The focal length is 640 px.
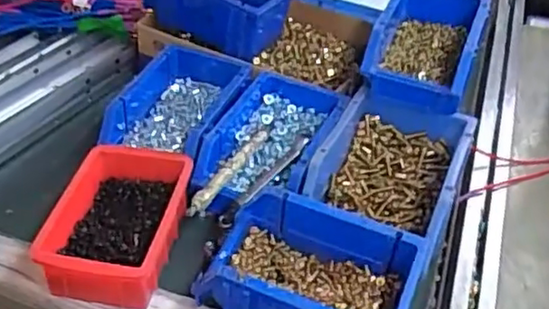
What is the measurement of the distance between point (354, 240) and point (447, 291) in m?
0.120

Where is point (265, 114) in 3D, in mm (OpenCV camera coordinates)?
(-9, -42, 662)

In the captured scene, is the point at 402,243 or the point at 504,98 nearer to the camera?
the point at 402,243

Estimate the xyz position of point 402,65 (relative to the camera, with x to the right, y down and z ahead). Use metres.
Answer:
(0.136, -0.095, 0.681)

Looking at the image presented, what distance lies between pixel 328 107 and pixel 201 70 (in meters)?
0.153

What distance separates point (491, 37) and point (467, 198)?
353 millimetres

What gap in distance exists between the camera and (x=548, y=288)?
60.2 centimetres

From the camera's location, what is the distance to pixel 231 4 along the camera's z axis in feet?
2.326

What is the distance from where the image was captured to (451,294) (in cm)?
58.5

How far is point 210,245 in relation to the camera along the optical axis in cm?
57.4

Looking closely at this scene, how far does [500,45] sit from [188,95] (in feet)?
1.654

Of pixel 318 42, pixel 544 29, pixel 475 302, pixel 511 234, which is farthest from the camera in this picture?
pixel 544 29

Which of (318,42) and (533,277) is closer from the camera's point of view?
(533,277)

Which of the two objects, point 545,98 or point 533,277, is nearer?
point 533,277

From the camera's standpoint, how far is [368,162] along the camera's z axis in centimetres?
64.0

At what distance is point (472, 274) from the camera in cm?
61.6

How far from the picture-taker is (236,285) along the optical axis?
0.464 m

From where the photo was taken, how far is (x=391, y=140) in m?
0.651

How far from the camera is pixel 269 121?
0.658m

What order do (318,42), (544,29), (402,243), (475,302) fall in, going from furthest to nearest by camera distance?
(544,29) > (318,42) > (475,302) > (402,243)

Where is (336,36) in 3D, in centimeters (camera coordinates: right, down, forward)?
(7.5, -14.5, 78.6)

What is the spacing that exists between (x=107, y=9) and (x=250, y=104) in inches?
11.07

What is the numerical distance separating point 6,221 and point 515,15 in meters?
0.818
